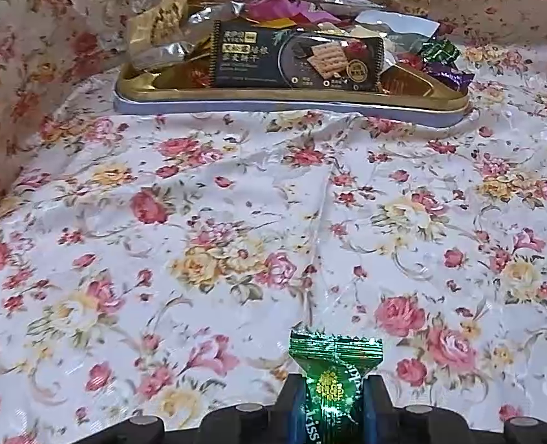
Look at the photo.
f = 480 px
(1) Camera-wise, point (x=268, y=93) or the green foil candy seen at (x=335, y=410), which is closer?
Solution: the green foil candy seen at (x=335, y=410)
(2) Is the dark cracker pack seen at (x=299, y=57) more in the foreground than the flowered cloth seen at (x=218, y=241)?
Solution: no
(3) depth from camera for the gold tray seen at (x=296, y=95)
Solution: 37.1 centimetres
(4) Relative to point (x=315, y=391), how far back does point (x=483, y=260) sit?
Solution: 15.9 centimetres
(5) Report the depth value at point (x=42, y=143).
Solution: 38.7 centimetres
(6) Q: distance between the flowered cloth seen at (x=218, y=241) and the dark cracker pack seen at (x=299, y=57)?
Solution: 17.1 centimetres
